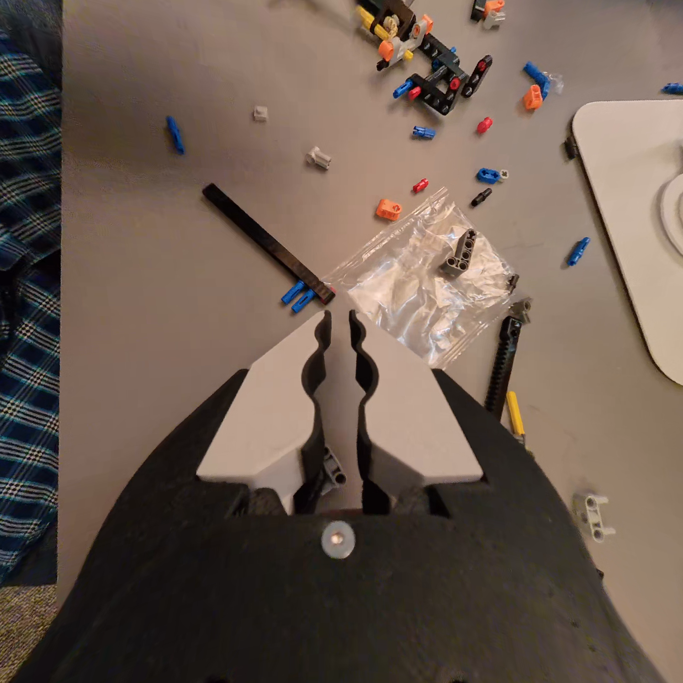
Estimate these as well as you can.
The estimated depth of the black toothed rack at (504, 362) from the camera is 17.3 centimetres.
In camera coordinates, the yellow axle at (515, 412) has a depth of 17.0 centimetres.
The vector from the dark grey angled beam at (458, 253) to the long black beam at (266, 242) has a length of 12.2 centimetres.
